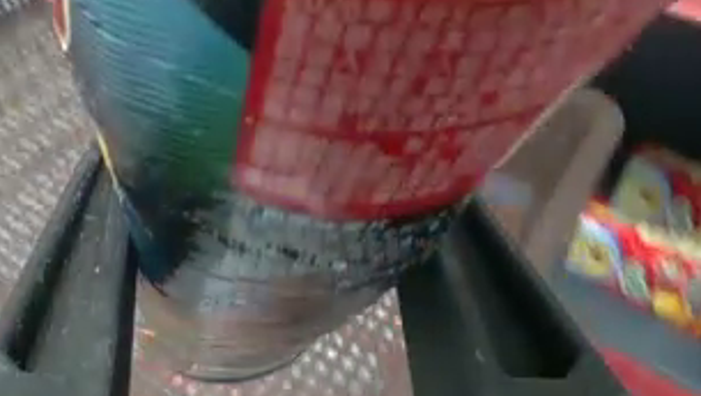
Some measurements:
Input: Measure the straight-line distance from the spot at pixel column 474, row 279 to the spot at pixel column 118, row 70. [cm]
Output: roughly 5.3 centimetres
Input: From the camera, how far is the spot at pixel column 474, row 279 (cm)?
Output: roughly 9.6 centimetres
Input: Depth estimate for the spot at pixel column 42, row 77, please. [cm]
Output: roughly 61.9 centimetres
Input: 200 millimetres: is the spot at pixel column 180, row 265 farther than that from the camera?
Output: no
